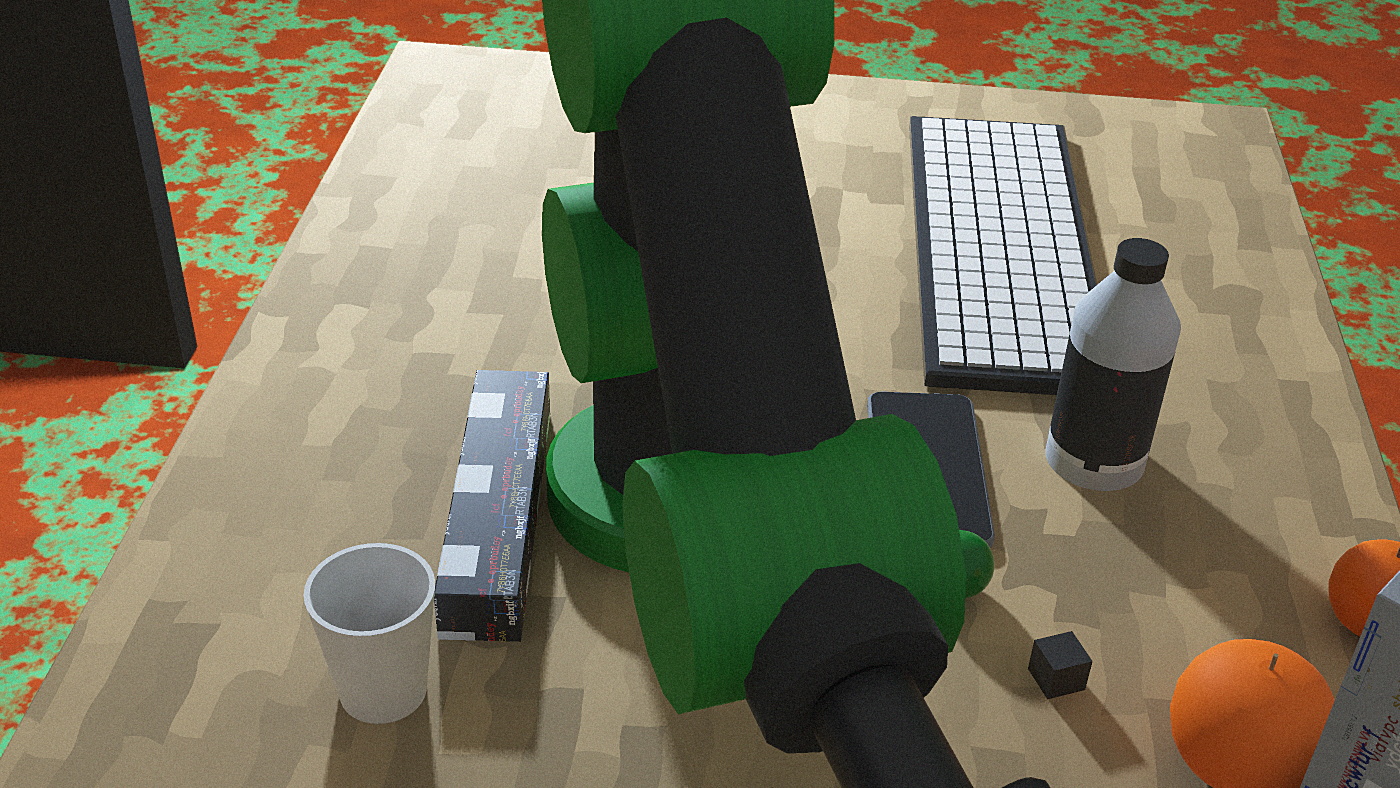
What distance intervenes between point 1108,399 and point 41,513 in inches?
53.02

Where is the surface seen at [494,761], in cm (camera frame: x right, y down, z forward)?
(-10.8, 19.3, 87.2)

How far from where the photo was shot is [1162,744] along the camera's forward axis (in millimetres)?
894

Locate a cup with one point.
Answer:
[372,601]

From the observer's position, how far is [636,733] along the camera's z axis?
2.919ft

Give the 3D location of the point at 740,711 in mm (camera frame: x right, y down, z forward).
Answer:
(22, 173, 904)

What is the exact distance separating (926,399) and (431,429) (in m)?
0.329

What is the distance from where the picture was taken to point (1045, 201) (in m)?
1.295

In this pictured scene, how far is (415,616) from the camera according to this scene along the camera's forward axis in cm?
84.4

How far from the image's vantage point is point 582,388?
3.679 ft

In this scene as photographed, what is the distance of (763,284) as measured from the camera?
0.716 meters

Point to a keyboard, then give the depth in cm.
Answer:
[996, 252], 123.6 cm

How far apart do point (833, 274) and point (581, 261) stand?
1.341 ft

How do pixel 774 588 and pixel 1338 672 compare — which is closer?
pixel 774 588

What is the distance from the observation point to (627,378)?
930 millimetres

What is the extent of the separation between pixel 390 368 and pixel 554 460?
18.4cm

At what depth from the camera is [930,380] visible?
1128 mm

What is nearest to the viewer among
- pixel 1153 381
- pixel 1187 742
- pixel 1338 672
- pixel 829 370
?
pixel 829 370

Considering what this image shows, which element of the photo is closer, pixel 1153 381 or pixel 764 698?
pixel 764 698
